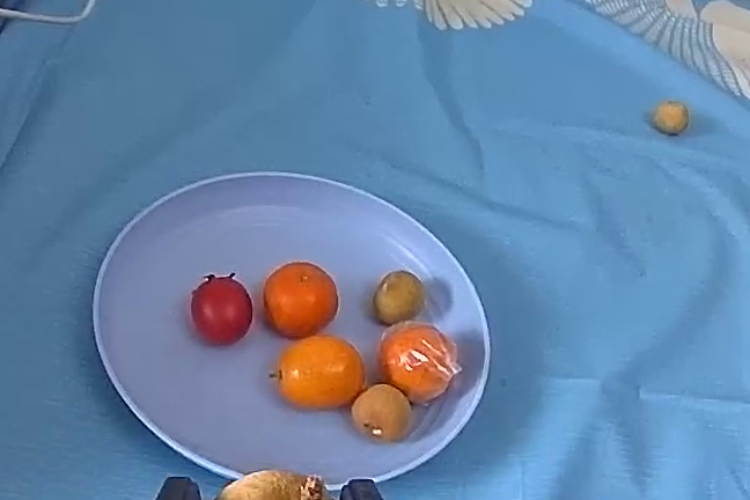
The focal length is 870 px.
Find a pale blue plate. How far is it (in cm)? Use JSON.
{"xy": [173, 225], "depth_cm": 45.6}
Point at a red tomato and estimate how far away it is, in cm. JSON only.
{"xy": [221, 308], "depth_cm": 41.7}
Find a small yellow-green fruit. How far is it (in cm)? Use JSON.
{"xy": [670, 117], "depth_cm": 58.3}
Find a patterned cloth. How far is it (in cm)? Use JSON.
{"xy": [647, 329], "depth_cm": 46.8}
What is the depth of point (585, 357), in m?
0.448
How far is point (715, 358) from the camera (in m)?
0.461
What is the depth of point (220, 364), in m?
0.416
